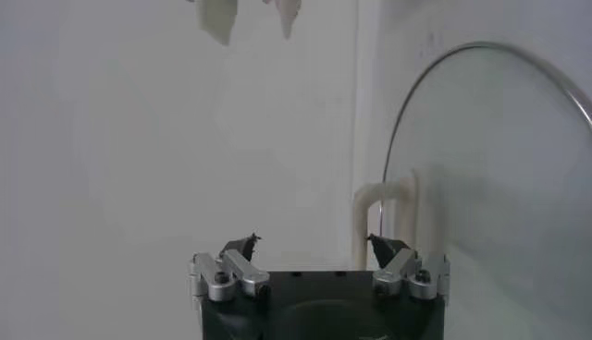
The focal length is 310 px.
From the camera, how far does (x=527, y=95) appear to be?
14.4 centimetres

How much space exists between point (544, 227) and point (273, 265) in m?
0.524

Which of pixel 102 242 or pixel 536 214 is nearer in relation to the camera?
pixel 536 214

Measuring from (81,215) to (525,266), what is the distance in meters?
0.662

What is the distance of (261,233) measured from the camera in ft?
1.948

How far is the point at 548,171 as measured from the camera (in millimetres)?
131

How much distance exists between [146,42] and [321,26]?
31.2 centimetres

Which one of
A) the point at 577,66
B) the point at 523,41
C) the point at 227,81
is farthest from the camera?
the point at 227,81

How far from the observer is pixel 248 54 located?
1.798ft

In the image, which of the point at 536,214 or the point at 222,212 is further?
the point at 222,212

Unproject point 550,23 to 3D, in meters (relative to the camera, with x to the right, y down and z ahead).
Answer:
(0.110, -0.064, 0.132)

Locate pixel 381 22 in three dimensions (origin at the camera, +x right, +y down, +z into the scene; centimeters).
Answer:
(11.3, -20.0, 40.7)

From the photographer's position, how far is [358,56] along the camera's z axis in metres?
0.540

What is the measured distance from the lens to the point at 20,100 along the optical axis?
52.9 cm

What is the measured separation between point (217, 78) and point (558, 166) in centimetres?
52.0

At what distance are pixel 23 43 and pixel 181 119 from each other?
291mm

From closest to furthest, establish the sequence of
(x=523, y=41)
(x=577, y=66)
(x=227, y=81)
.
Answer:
1. (x=577, y=66)
2. (x=523, y=41)
3. (x=227, y=81)

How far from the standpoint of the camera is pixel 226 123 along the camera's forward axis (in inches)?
22.07

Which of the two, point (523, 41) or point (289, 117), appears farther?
point (289, 117)

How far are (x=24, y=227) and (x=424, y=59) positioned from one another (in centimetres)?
71.1

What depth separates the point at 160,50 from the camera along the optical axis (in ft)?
1.759

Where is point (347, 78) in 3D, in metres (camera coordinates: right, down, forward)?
(0.093, -0.172, 0.566)

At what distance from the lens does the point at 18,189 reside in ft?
1.796
